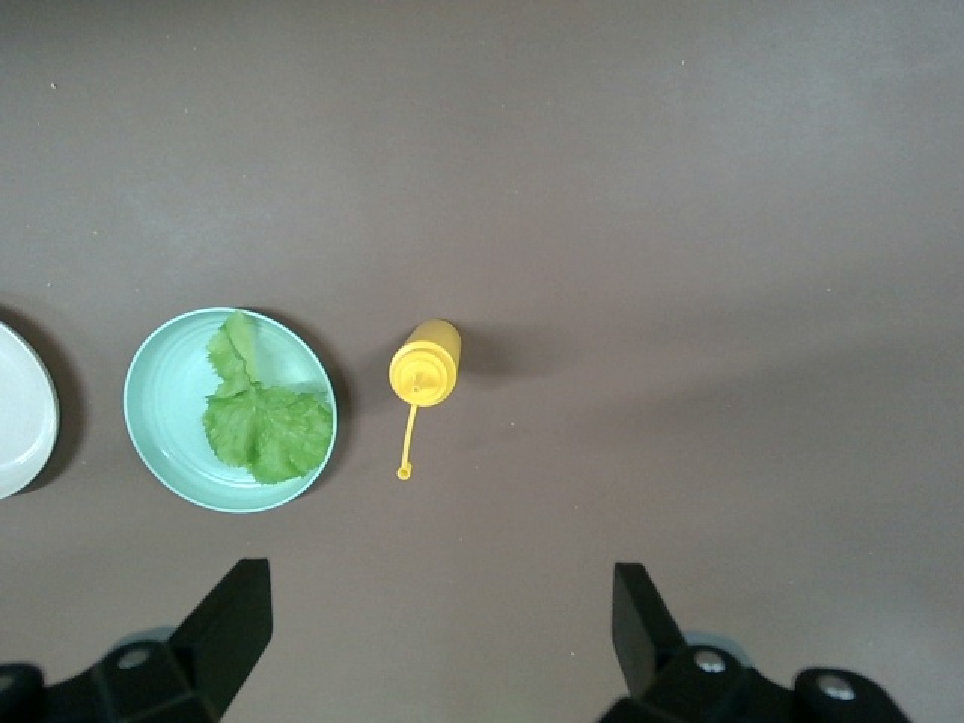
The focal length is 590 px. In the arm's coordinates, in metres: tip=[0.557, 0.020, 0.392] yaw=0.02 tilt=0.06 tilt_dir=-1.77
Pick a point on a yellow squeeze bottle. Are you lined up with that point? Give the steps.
Yellow squeeze bottle: at (425, 365)
Spot straight below the gripper: (476, 352)
Gap right in the picture ≈ -0.032 m
Gap up in the picture ≈ 0.015 m, after correcting for the viewing angle (in raw pixels, the point is below the landing spot)
Picture right, in the arm's axes = (cos(yaw), sin(yaw)) = (cos(0.02), sin(0.02)) = (1.000, 0.020)
Picture up, in the arm's axes = (-sin(yaw), cos(yaw)) = (-0.020, 1.000)
Move = gap right · picture right + gap up · picture up = -0.032 · (1.000, 0.020) + 0.015 · (-0.020, 1.000) = (-0.032, 0.014) m
New position = tip + move = (0.557, 0.020) + (-0.032, 0.014) = (0.525, 0.034) m
Length of the move = √((-0.032)² + 0.014²) = 0.035 m
Lined up (within 0.02 m)? 0.035 ≥ 0.02, so no
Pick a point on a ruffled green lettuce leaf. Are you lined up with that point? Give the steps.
Ruffled green lettuce leaf: at (265, 424)
Spot straight below the gripper: (476, 352)
Gap right in the picture ≈ -0.200 m
Gap up in the picture ≈ -0.065 m
Picture right, in the arm's axes = (cos(yaw), sin(yaw)) = (cos(0.02), sin(0.02)) = (1.000, 0.020)
Picture up, in the arm's axes = (-sin(yaw), cos(yaw)) = (-0.020, 1.000)
Move = gap right · picture right + gap up · picture up = -0.200 · (1.000, 0.020) + (-0.065) · (-0.020, 1.000) = (-0.199, -0.069) m
New position = tip + move = (0.557, 0.020) + (-0.199, -0.069) = (0.358, -0.049) m
Length of the move = √((-0.199)² + (-0.069)²) = 0.211 m
Lined up (within 0.02 m)? 0.211 ≥ 0.02, so no
